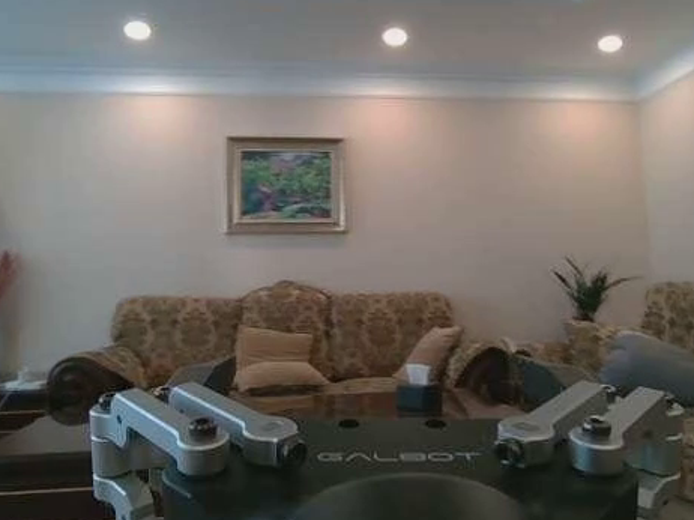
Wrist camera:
Operator: Which one is more distant from the lens: the surface at (502, 275) or the surface at (664, 374)?
Robot: The surface at (502, 275).
Operator: Would you say the surface at (478, 175) sits under 2 meters away from the camera?
Robot: No.
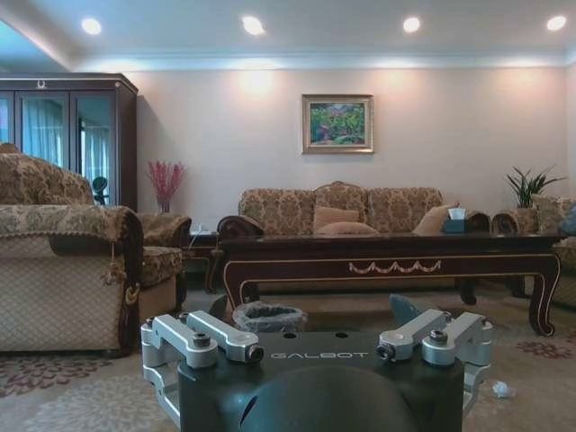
Operator: Which one is more distant from the lens: the surface at (448, 270) or the surface at (97, 229)?
Robot: The surface at (448, 270).
Operator: Would you say the surface at (452, 308) sits under 4.9 meters away from the camera?
Robot: Yes.
